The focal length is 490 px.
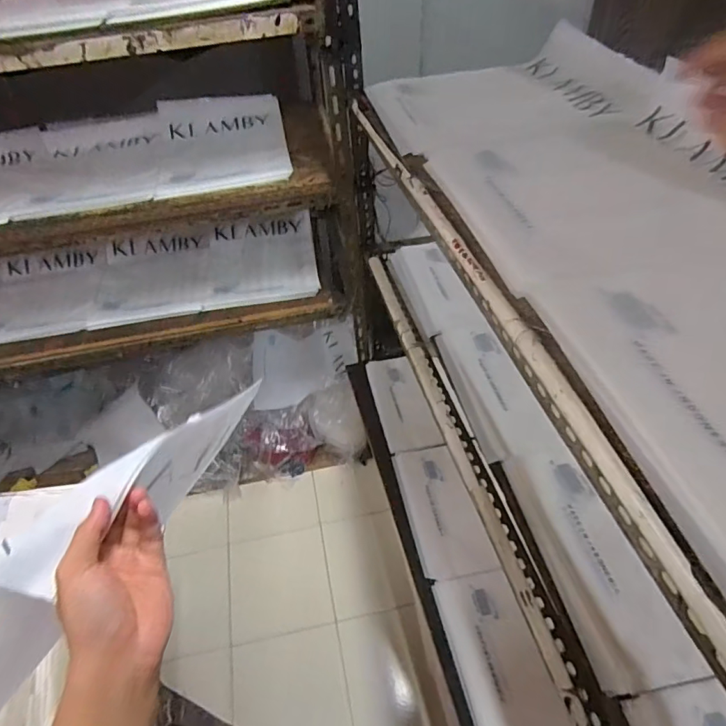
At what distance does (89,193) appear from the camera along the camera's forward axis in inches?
44.68

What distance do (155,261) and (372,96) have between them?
826 mm

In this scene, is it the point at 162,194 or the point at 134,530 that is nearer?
the point at 134,530

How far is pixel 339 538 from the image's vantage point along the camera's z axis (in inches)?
59.31

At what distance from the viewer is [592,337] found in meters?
0.438

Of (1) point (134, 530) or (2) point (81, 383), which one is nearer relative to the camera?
(1) point (134, 530)

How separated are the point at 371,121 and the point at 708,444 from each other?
2.158 feet

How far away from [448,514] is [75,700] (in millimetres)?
847

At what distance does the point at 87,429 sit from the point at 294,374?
2.318 ft

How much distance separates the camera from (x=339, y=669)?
1290 mm

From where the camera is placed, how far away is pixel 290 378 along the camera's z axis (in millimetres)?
1700

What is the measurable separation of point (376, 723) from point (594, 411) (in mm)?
1200

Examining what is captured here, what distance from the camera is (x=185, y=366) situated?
1.642 metres

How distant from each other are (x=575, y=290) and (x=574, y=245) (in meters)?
0.079

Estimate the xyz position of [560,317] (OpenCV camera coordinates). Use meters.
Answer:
(0.180, -0.041, 0.457)

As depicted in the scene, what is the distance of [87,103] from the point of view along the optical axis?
115.8 cm

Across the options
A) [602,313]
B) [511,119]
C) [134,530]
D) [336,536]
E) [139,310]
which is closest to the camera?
[134,530]

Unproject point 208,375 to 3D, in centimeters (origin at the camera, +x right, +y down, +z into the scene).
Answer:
(-52.4, 4.2, 164.7)

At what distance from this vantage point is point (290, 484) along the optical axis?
5.361 feet

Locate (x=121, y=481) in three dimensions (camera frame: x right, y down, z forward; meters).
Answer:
(-0.190, 0.094, 0.380)

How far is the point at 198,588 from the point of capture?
1392mm

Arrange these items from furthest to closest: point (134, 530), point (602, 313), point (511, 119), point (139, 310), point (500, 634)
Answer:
point (139, 310) → point (500, 634) → point (511, 119) → point (602, 313) → point (134, 530)
